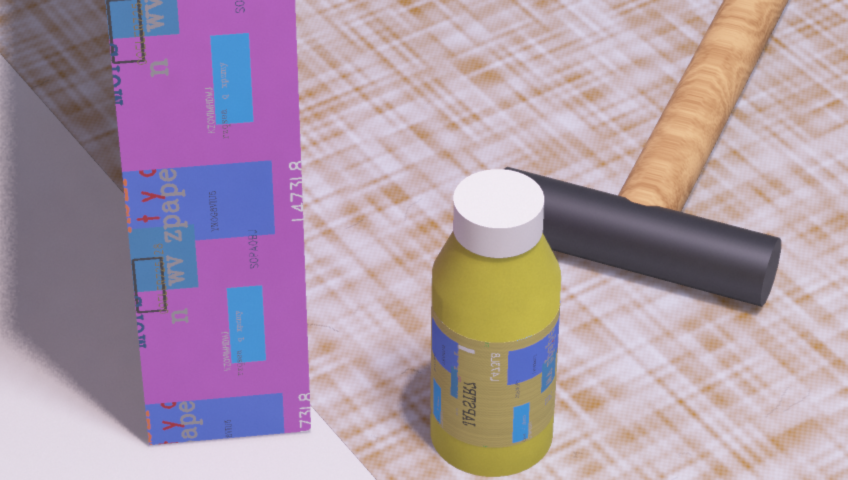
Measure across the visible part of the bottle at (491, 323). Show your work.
Real size ≈ 4.3 cm
Edge pixels: (431, 323), (558, 323)
Apparent size = 558 − 431 = 127 px
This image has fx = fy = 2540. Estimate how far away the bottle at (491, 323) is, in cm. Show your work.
Depth = focal length × real size / apparent size = 2540 × 4.3 / 127 = 86.0 cm
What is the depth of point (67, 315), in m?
0.961
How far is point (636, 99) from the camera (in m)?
1.060
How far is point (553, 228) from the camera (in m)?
0.972
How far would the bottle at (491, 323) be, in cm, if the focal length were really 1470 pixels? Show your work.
Depth = focal length × real size / apparent size = 1470 × 4.3 / 127 = 49.8 cm
